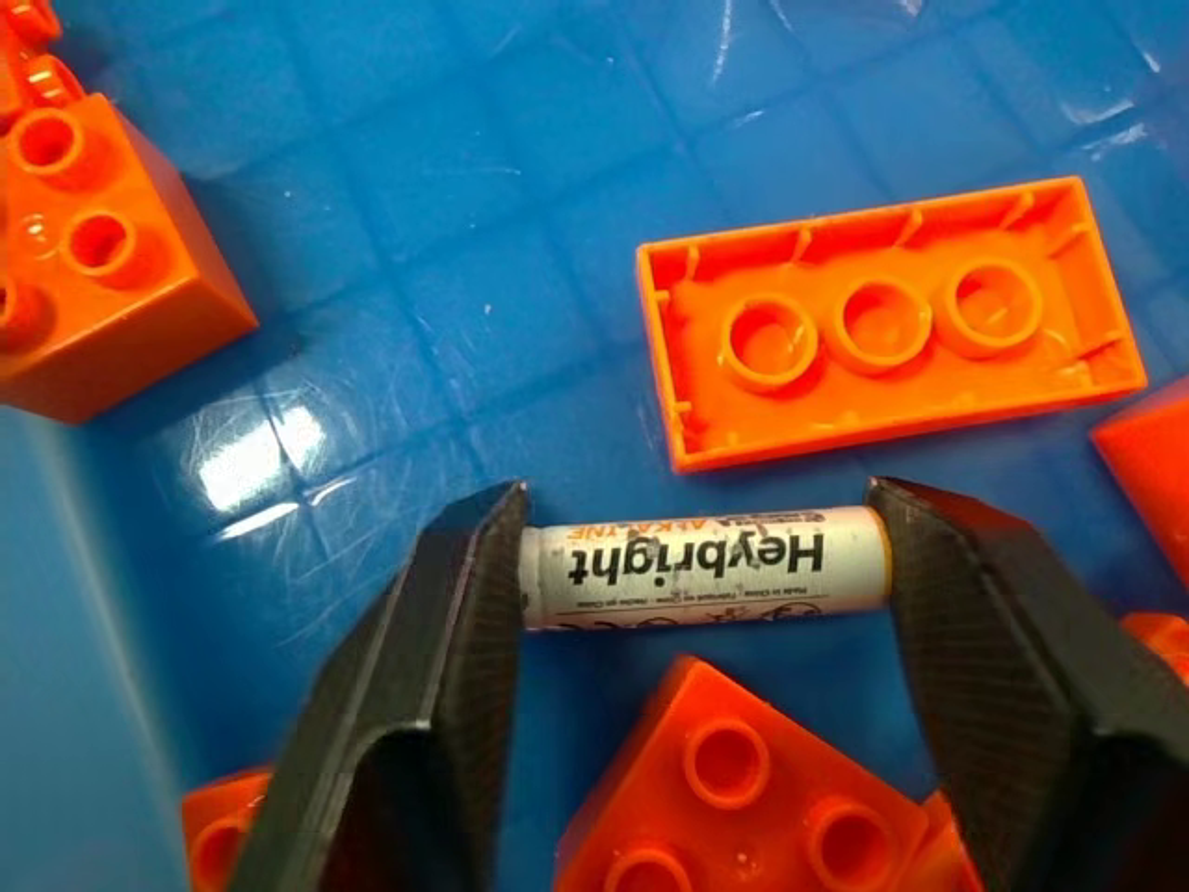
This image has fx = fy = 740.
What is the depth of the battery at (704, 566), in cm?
10.0
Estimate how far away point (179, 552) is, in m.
0.11
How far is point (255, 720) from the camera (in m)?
0.10
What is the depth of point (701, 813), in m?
0.09
